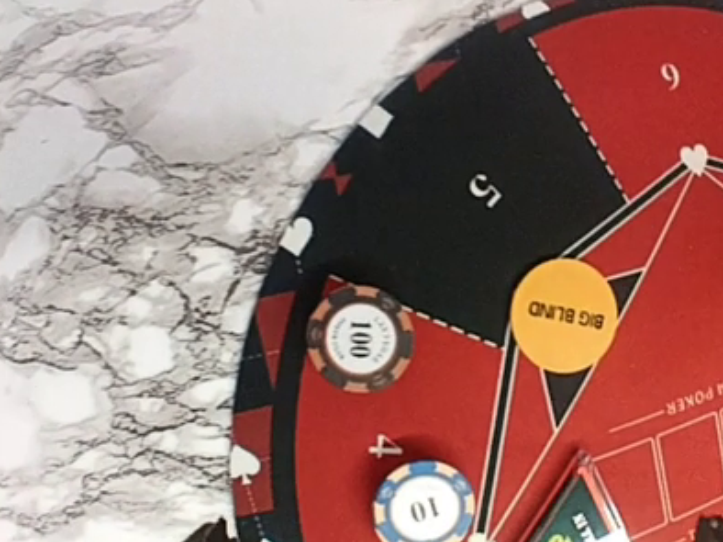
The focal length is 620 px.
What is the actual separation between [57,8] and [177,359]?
17.1cm

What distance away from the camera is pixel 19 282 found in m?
0.24

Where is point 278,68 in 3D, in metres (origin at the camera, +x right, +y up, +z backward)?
(-0.038, 0.086, -0.258)

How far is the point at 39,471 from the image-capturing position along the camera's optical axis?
240 millimetres

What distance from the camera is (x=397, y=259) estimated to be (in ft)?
0.83

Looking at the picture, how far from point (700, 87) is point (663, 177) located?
5.6 centimetres

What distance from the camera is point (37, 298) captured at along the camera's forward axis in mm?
245

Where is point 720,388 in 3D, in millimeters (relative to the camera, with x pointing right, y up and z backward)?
(169, -59, -258)

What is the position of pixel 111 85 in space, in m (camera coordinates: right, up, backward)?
(-0.113, 0.079, -0.253)

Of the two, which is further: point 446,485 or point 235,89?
point 235,89

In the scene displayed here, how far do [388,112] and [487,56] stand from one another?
0.05 m

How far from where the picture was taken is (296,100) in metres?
0.26

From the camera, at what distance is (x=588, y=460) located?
0.25 metres

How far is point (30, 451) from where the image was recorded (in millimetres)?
241

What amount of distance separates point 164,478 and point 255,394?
56 mm

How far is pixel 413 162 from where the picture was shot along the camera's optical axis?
256 mm

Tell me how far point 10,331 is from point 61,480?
67 millimetres

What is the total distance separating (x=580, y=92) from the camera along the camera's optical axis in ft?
0.86

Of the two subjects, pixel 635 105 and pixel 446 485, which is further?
pixel 635 105

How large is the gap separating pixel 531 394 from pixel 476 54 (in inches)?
5.94

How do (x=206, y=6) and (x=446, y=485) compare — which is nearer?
(x=446, y=485)
